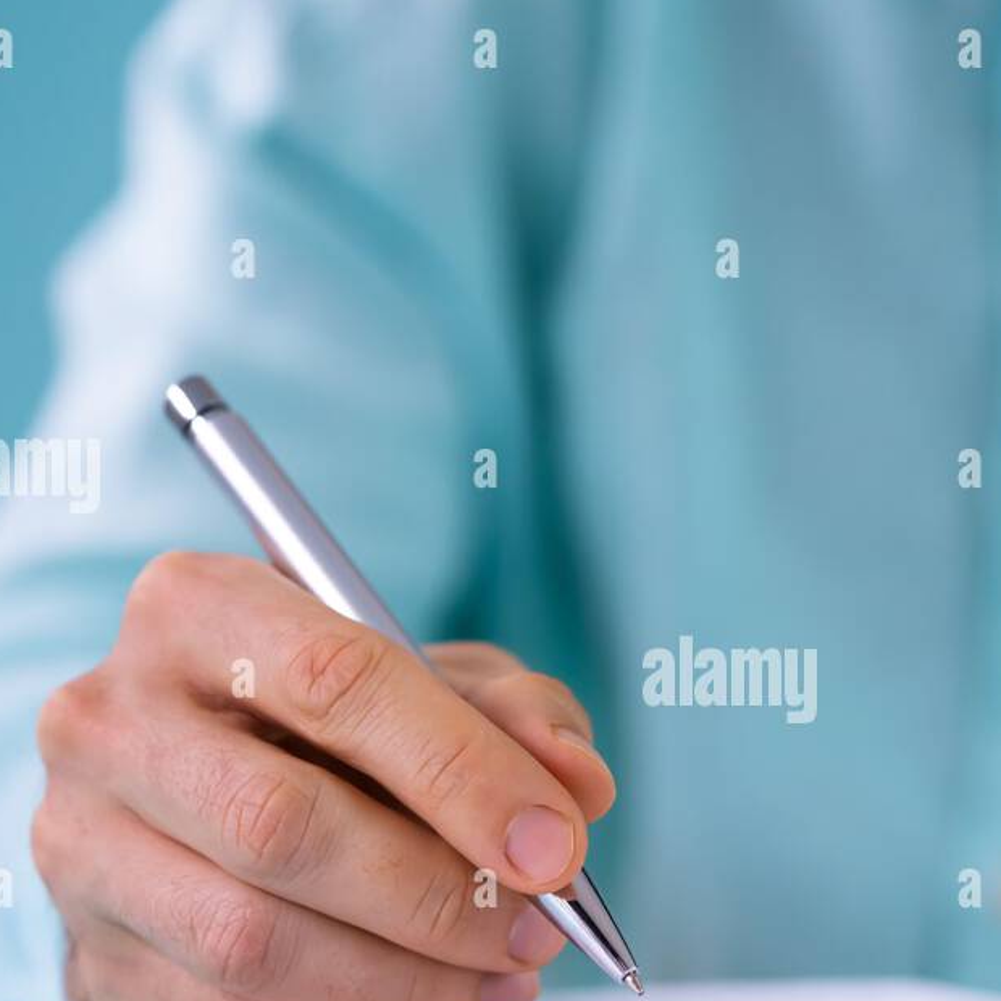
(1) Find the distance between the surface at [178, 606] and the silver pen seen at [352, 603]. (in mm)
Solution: 34
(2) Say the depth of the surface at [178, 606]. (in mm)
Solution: 478
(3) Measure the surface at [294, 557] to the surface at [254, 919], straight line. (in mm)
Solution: 69
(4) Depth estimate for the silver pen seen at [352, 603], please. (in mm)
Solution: 475
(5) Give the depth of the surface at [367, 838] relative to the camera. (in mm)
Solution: 455
